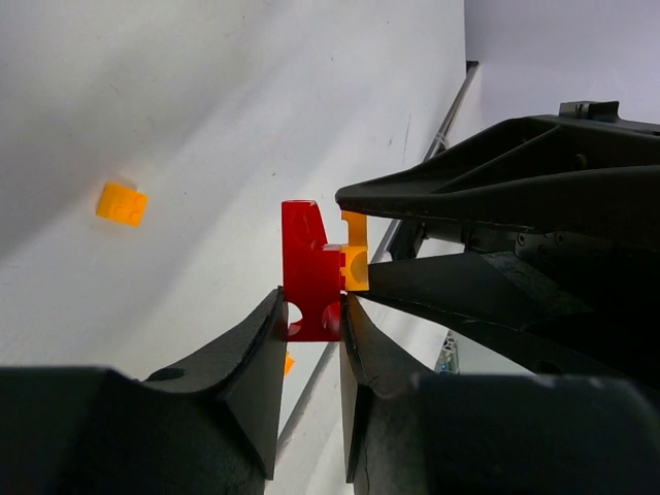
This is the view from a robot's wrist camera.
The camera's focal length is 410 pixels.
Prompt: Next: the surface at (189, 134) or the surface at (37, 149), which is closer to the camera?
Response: surface at (37, 149)

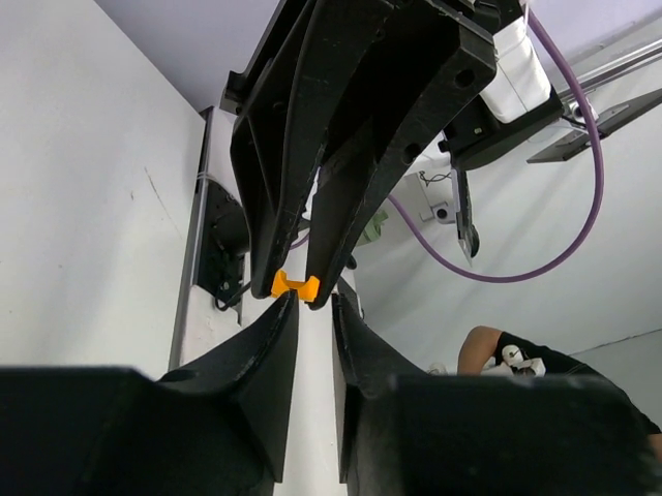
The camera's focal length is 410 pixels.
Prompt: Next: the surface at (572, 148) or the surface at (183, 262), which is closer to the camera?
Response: surface at (183, 262)

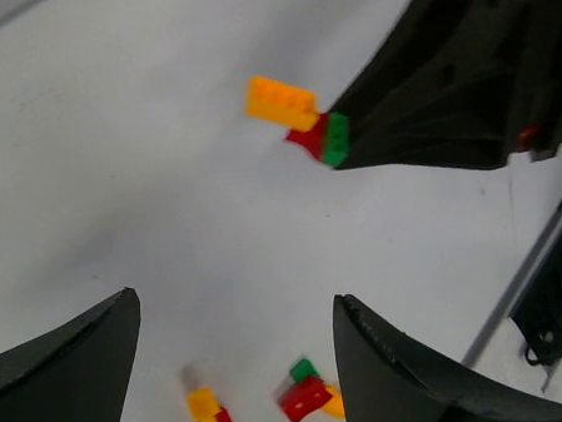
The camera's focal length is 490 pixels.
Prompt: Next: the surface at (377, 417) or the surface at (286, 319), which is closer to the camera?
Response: surface at (377, 417)

